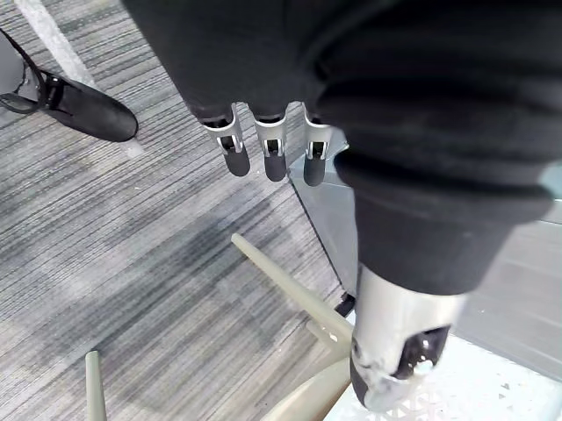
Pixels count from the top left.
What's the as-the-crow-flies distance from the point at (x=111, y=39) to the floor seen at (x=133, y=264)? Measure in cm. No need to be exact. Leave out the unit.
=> 39
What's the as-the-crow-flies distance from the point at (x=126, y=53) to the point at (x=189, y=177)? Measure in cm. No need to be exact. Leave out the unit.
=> 23
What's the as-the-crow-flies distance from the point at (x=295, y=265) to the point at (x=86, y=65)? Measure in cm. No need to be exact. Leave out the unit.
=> 59
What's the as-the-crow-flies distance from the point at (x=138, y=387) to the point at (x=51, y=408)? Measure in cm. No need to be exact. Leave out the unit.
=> 15
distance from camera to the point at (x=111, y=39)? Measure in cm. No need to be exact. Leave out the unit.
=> 43
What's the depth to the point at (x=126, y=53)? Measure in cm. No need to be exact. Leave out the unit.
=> 45
